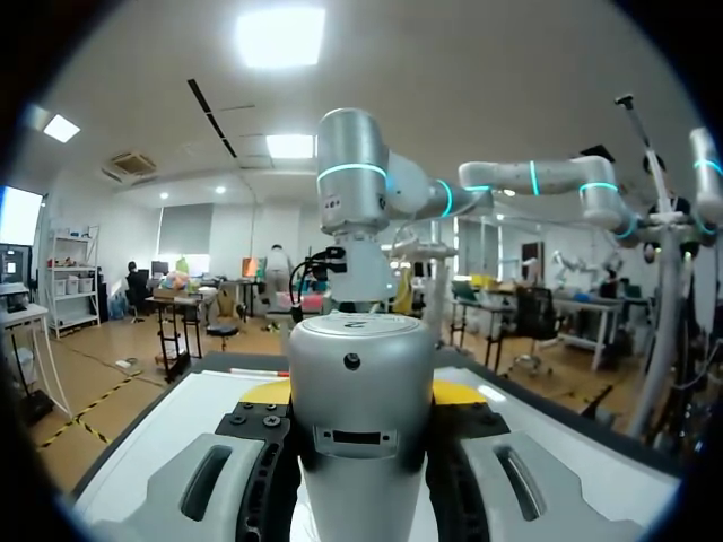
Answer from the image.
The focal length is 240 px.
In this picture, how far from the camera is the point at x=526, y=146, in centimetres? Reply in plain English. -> The camera sees the point at x=526, y=146 at a depth of 216.9cm.
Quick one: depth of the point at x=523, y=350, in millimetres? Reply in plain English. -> In this image, the depth of the point at x=523, y=350 is roughly 2688mm.
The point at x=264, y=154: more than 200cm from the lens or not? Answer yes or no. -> Yes.
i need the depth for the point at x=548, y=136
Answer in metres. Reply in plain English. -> In this image, the depth of the point at x=548, y=136 is roughly 1.803m.
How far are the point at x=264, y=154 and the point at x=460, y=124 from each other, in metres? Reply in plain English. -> The actual distance between the point at x=264, y=154 and the point at x=460, y=124 is close to 2.613m.
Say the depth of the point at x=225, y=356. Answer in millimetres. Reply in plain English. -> Along the camera's viewing axis, the point at x=225, y=356 is 496mm out.
